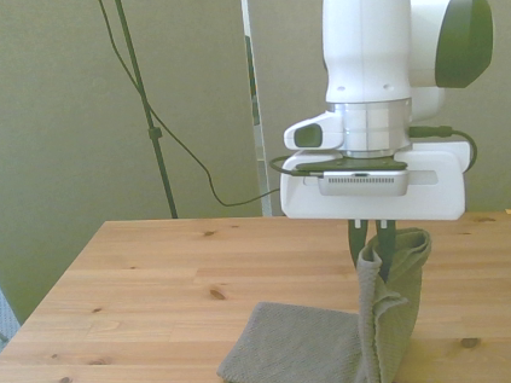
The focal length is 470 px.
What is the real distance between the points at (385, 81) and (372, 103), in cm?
2.3
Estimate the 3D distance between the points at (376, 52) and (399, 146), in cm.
9.6
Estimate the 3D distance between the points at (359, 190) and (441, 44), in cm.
17.1
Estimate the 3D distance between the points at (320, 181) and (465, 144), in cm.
15.4
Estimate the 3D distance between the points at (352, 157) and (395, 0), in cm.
14.6
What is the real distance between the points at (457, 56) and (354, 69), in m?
0.124
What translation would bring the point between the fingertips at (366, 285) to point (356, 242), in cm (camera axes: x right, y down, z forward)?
-1.4, -5.2, -3.0
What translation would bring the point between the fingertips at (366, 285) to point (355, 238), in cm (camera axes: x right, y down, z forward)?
-1.6, -5.6, -3.2
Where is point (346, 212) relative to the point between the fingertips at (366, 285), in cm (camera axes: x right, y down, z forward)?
-2.8, -8.5, -4.8
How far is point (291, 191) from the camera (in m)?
0.519
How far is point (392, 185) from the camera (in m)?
0.491
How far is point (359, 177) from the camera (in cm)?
49.8
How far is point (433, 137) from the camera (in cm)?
48.1
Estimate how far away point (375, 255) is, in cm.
53.3
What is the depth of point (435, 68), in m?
0.498
